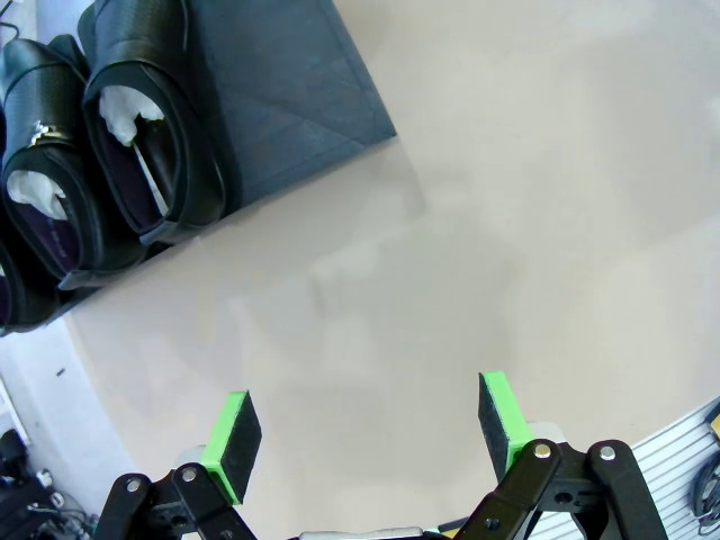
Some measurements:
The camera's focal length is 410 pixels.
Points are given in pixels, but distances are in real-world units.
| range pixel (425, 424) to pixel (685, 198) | 36 centimetres |
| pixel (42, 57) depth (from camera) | 24 centimetres |
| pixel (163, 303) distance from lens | 41 centimetres |
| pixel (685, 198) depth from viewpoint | 32 centimetres |
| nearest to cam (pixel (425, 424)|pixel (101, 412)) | pixel (425, 424) |
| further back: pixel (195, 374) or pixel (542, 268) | pixel (195, 374) |
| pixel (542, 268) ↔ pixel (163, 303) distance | 39 centimetres |
